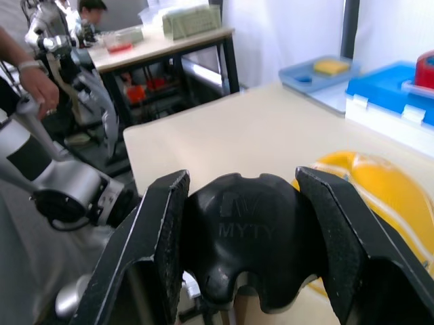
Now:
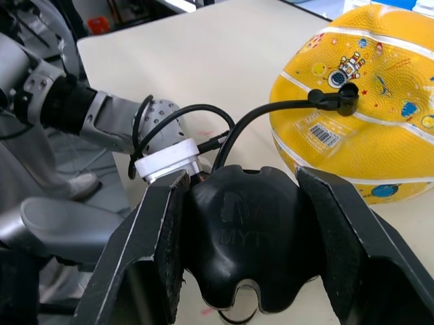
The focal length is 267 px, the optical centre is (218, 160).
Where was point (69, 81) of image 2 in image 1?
[128, 194]
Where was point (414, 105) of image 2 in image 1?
hidden
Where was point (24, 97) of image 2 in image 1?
[98, 210]
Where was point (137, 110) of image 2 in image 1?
hidden
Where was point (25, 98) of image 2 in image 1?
[99, 211]
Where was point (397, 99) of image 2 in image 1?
hidden
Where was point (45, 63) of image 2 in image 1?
[112, 181]
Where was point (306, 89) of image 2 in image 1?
hidden
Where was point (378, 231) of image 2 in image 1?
on the gripper
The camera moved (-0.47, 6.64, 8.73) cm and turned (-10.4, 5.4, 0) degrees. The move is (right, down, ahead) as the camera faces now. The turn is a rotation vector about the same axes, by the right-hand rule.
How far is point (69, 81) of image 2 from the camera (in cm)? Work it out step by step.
Match in image 1: (128, 194)
Lens distortion: small
With the camera's turn undone = (128, 194) rotated by (10.4, -5.4, 0) degrees = (100, 146)
Shift in y = 146 - 81 = 65 px
Pixels from centre = 146 - 160 = -14 px
Depth = (focal length * move down - pixels from centre * move ahead) / shift = (267 * 6.64 - (-14) * 8.73) / 65 = (1772.88 - (-122.22)) / 65 = 1895.1 / 65 = 29.2 cm
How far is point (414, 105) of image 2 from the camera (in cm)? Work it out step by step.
Match in image 1: hidden, so can't triangulate
Estimated depth: about 18.8 cm
